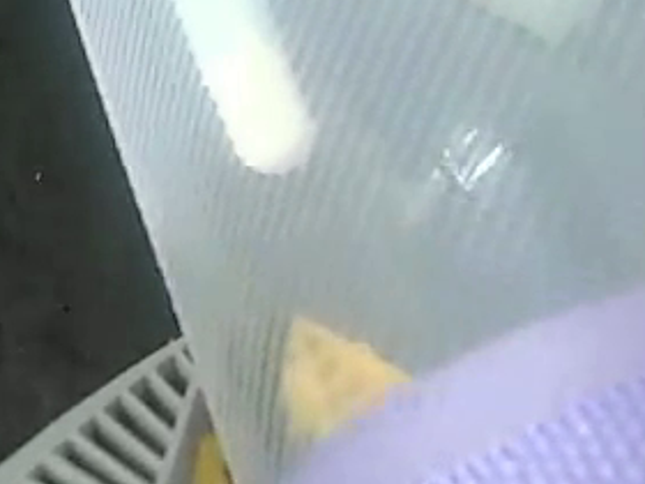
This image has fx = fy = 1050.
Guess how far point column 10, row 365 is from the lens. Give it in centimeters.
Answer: The depth is 25.4 cm.
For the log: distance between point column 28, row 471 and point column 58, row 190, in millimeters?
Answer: About 157 mm apart.
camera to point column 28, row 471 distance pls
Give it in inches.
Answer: Estimated at 3.6 in.
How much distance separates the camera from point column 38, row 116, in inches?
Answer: Roughly 9.3 in from the viewpoint.
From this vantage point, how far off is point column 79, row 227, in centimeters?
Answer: Maybe 24.3 cm.
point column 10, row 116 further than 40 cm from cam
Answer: No.
